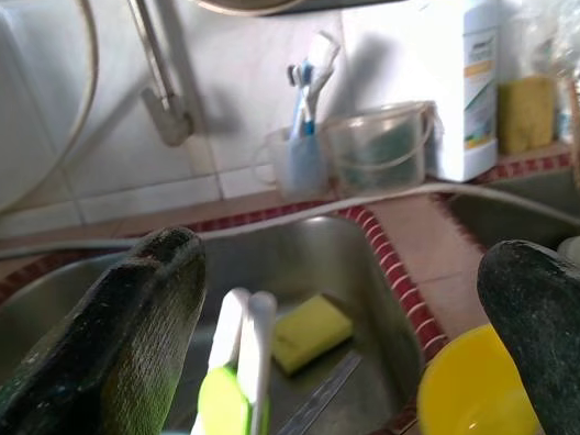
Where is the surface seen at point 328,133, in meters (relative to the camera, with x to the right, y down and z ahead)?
(0.044, -0.093, 0.484)

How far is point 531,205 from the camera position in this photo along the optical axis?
514 millimetres

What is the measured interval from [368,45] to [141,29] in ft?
0.86

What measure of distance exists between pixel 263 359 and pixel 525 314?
0.202 feet

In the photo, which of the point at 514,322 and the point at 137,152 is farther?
the point at 137,152

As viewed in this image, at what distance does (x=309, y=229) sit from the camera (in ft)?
1.70

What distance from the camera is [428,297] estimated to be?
330 millimetres

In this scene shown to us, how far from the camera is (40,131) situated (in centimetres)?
55.0

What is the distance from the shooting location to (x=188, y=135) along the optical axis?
56.0cm

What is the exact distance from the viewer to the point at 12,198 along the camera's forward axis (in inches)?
22.71

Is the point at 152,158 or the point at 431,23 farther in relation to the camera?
the point at 152,158

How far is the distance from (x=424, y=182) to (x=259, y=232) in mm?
201

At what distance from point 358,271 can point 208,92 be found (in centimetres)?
28.2

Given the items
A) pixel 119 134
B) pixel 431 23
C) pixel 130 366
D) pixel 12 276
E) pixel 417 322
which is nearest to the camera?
pixel 130 366

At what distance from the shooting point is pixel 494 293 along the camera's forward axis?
3.62 inches

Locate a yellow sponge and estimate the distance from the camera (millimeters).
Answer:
[311, 328], 519 millimeters

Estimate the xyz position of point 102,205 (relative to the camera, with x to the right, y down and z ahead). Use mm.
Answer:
(-245, -16, 594)

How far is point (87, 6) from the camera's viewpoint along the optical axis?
408mm
